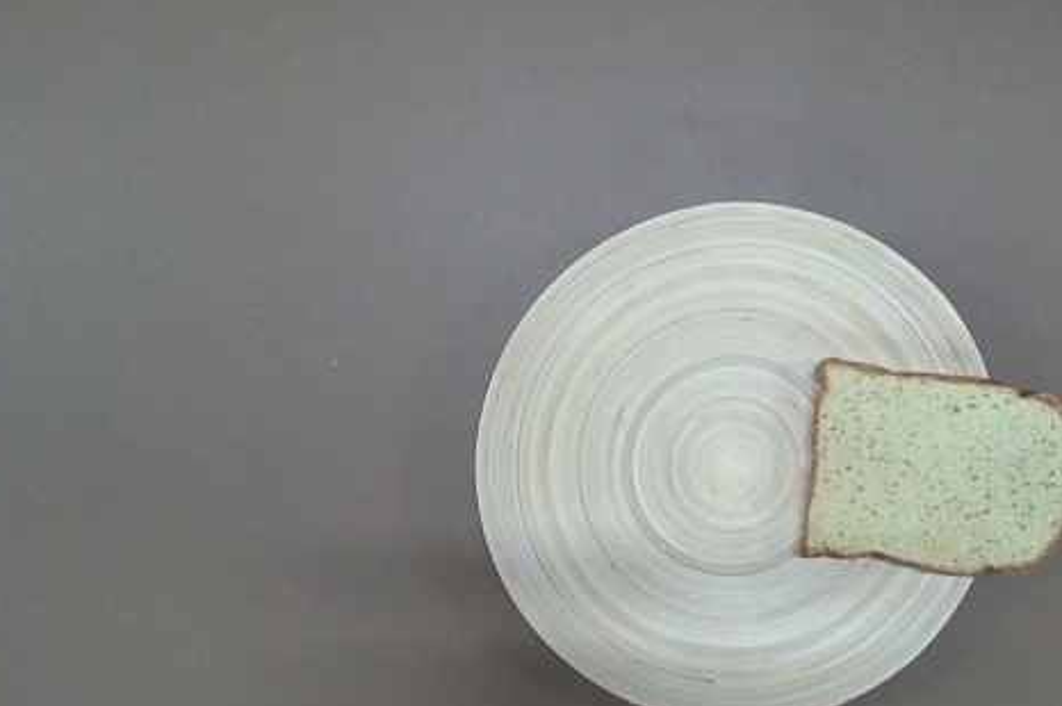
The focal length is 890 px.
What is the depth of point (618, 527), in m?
0.529
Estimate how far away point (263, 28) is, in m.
0.519
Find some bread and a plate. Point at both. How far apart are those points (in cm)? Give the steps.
Bread: at (940, 474), depth ≈ 48.3 cm
Plate: at (652, 395), depth ≈ 52.3 cm
Offset across the image ≈ 16.3 cm
Depth offset = 52.3 − 48.3 = 4.0 cm
Distance = √(offset across the image² + depth offset²) = √(16.3² + 4.0²) = 16.8 cm
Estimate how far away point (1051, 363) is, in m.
0.528
